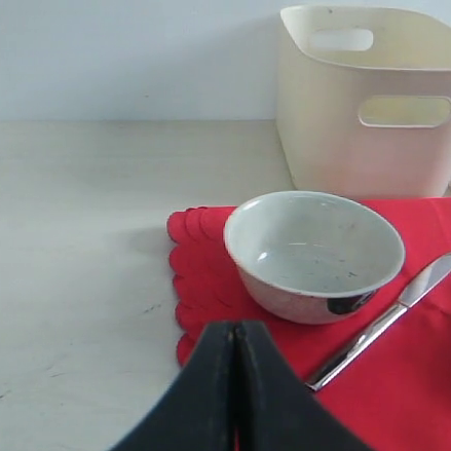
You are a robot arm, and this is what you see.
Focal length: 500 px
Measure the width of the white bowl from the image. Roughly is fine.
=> The estimated width of the white bowl is 112 millimetres.
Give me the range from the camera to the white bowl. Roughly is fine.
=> Measured from the camera, the white bowl is 404 millimetres away.
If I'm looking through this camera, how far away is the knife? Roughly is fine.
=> Along the camera's viewing axis, the knife is 389 millimetres out.
